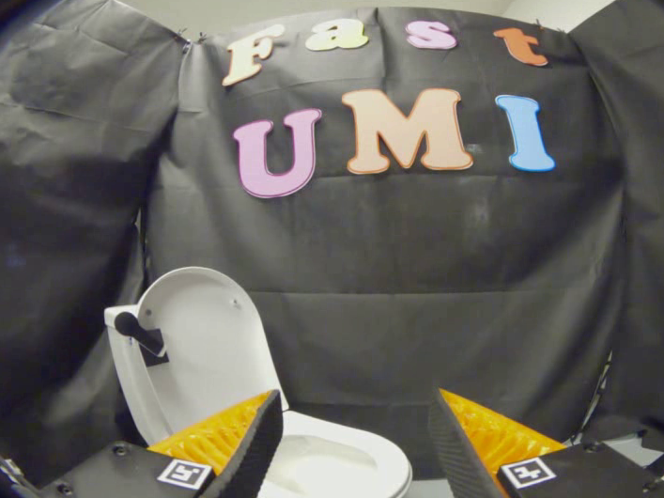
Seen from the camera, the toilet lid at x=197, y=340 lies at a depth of 552 mm.
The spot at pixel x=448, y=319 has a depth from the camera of 730 mm.
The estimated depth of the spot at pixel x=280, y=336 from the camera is 834 mm.
